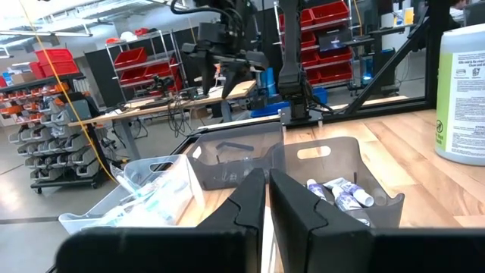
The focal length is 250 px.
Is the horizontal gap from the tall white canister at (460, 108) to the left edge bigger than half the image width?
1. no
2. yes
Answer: 2
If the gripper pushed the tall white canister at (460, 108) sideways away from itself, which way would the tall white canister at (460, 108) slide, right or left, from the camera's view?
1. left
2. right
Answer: 2
